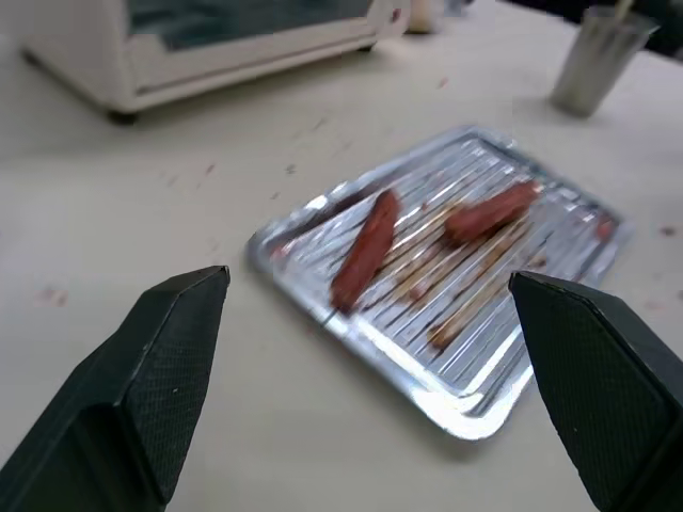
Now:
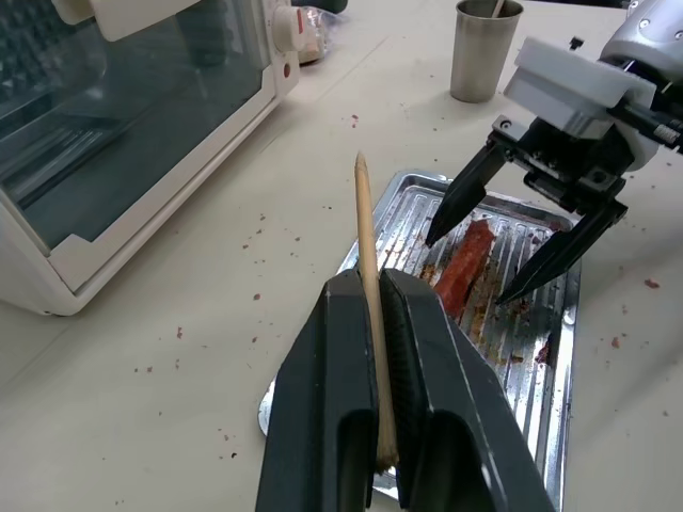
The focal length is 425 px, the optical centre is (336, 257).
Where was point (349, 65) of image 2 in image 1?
[456, 47]
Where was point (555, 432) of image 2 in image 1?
hidden
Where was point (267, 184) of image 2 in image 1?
[340, 99]
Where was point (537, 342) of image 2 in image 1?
hidden
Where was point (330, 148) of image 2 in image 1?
[409, 95]
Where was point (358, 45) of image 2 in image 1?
[471, 36]
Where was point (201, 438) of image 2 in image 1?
[191, 244]
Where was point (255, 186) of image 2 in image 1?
[328, 97]
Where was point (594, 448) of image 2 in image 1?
hidden
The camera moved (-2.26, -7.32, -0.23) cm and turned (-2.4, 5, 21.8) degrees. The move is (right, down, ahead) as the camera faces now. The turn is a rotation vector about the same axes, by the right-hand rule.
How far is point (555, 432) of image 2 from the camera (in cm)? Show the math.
Match in image 1: hidden, so can't triangulate
Estimated depth ≈ 18.8 cm
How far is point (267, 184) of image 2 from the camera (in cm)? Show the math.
Match in image 1: (340, 99)
Lens distortion: small
With the camera's turn undone = (340, 99) rotated by (2.4, -5, -21.8) degrees = (239, 94)
Disparity in y = 94 - 184 = -90 px
Pixels from centre = 94 - 257 = -163 px
Depth = (focal length * move down - pixels from centre * move ahead) / disparity = (425 * (-7.32) - (-163) * (-0.23)) / (-90) = (-3111 - 37.49) / (-90) = -3148.49 / (-90) = 35.0 cm
